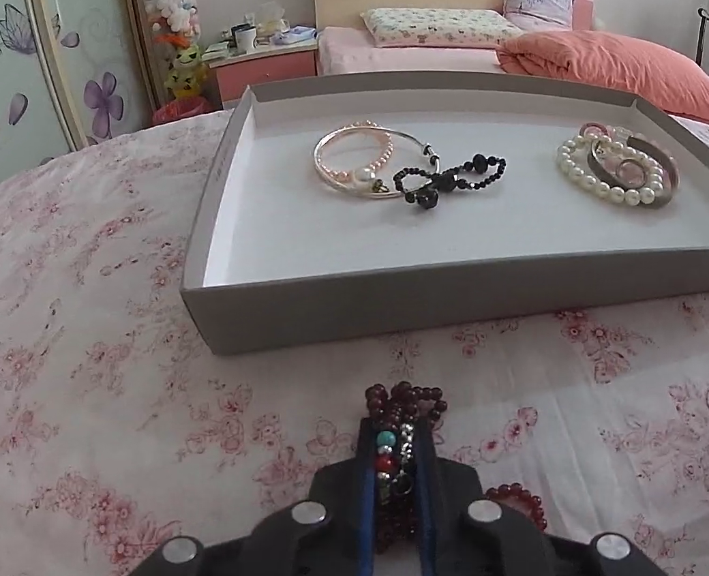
Query: What's the depth to the spot at pixel (692, 268) (cm)? Return JSON.
Result: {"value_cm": 14.0}
Query: Depth estimate for the spot at pixel (157, 497), please. (Unit: cm) Return JSON.
Result: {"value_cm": 11.3}
Query: distance from the spot at pixel (106, 377) to the spot at pixel (510, 27) (cm)? Return JSON.
Result: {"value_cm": 193.6}
Query: Please report the distance between the lens and the spot at pixel (391, 518). (Unit: cm) Return JSON.
Result: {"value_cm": 10.0}
